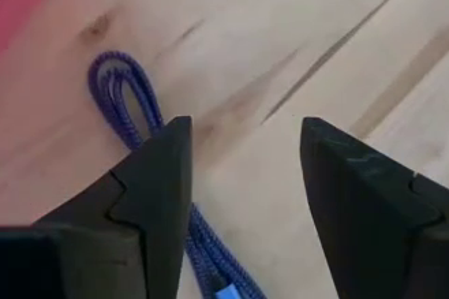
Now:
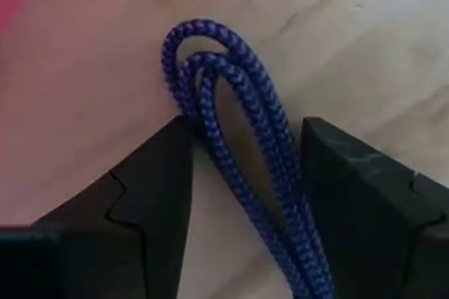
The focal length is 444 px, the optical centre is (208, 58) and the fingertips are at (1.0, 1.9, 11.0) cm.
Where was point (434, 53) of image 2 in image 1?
[230, 73]
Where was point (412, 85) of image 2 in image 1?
[221, 91]
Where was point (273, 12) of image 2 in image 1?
[148, 52]
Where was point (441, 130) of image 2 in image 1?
[239, 114]
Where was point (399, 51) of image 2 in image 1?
[213, 72]
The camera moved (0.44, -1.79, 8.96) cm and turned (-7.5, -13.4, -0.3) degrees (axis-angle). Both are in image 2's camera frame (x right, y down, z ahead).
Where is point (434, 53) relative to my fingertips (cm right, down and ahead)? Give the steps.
In image 1: (230, 73)
Lens distortion: small
Corrected for the turn = (230, 73) rotated by (7.5, 13.4, 0.3) degrees = (338, 14)
Shift in x = 338 - 434 = -96 px
Pixels from centre = 338 - 208 = 130 px
Depth = (focal length · move right - pixels from centre · move ahead) / shift = (444 · 0.44 - 130 · 8.96) / (-96) = (195.36 - 1164.8) / (-96) = -969.44 / (-96) = 10.1 cm
Right of the camera = (x - centre x) · depth / focal length = (434 - 208) · 10.1 / 444 = 5.1 cm
Down from the camera = (y - centre y) · depth / focal length = (53 - 58) · 10.1 / 444 = -0.1 cm
Offset = (right, down, depth) - fingertips = (5.1, -0.1, 10.1) - (1.0, 1.9, 11.0) = (4.1, -2.0, -0.9) cm
If I closed now, would that point be between the fingertips? no
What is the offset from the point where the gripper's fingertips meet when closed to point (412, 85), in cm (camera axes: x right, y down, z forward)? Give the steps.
In image 1: (221, 91)
Lens distortion: small
Corrected for the turn = (221, 91) rotated by (7.5, 13.4, 0.3) degrees = (328, 33)
Shift in x = 328 - 412 = -84 px
Pixels from centre = 328 - 208 = 120 px
Depth = (focal length · move right - pixels from centre · move ahead) / shift = (444 · 0.44 - 120 · 8.96) / (-84) = (195.36 - 1075.2) / (-84) = -879.84 / (-84) = 10.5 cm
Right of the camera = (x - centre x) · depth / focal length = (412 - 208) · 10.5 / 444 = 4.8 cm
Down from the camera = (y - centre y) · depth / focal length = (85 - 58) · 10.5 / 444 = 0.6 cm
Offset = (right, down, depth) - fingertips = (4.8, 0.6, 10.5) - (1.0, 1.9, 11.0) = (3.8, -1.3, -0.5) cm
If I closed now, would that point be between the fingertips? maybe
